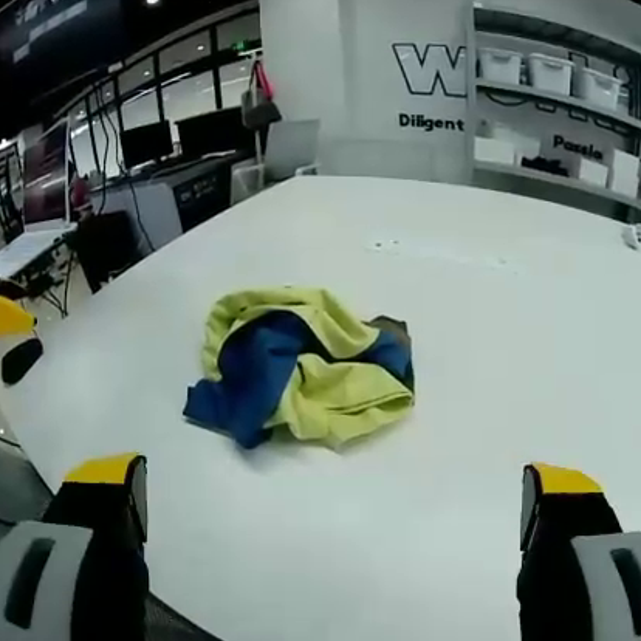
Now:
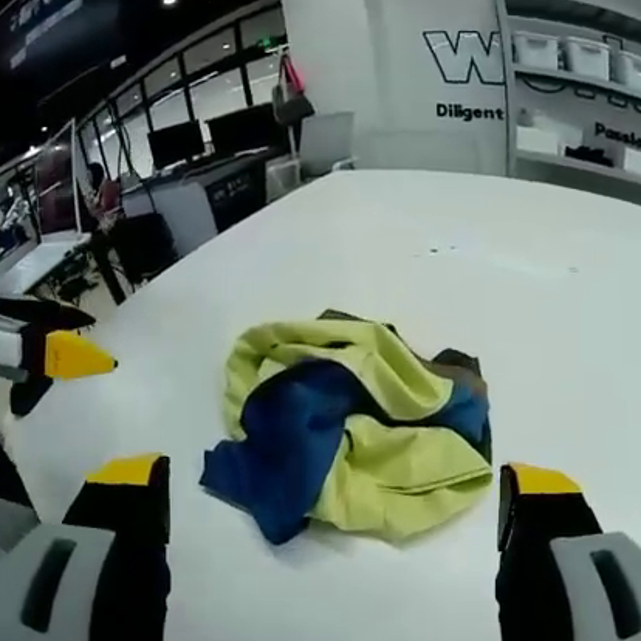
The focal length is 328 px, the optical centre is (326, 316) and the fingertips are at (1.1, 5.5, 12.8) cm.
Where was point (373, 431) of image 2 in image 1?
[320, 366]
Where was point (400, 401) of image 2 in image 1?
[339, 344]
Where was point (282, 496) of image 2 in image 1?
[249, 413]
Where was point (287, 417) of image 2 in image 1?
[253, 351]
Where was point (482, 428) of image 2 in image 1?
[405, 367]
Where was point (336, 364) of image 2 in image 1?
[292, 314]
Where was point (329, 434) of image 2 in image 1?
[285, 360]
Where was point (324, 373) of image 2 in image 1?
[282, 321]
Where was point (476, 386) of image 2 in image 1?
[400, 336]
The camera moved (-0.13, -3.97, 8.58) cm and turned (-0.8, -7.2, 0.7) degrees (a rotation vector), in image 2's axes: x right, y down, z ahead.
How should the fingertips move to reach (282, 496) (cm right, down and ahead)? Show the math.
In image 1: (249, 413)
Lens distortion: too large to triangulate
Depth by eye: about 17.9 cm
Right of the camera: about -2.7 cm
Down from the camera: about 11.1 cm
Offset = (right, down, depth) - fingertips = (-2.7, 11.1, 17.9) - (1.1, 5.5, 12.8) = (-3.8, 5.6, 5.1) cm
Between the fingers? no
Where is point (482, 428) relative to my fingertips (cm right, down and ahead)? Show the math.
In image 1: (405, 367)
Lens distortion: too large to triangulate
Depth by eye: about 22.3 cm
Right of the camera: about 12.1 cm
Down from the camera: about 8.7 cm
Offset = (right, down, depth) - fingertips = (12.1, 8.7, 22.3) - (1.1, 5.5, 12.8) = (11.0, 3.2, 9.5) cm
Between the fingers? no
